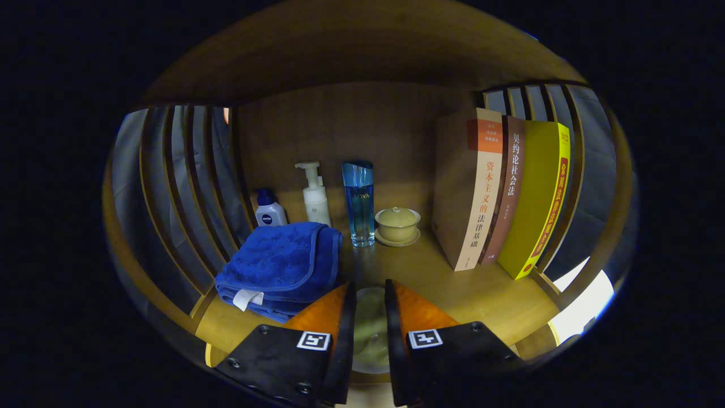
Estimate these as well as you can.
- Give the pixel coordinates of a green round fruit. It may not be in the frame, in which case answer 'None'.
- None
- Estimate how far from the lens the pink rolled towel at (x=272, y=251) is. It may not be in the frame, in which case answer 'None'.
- None
- camera to the blue towel at (x=280, y=264) distance pls
It may not be in the frame, in which case answer 'None'.
- 20.9 cm
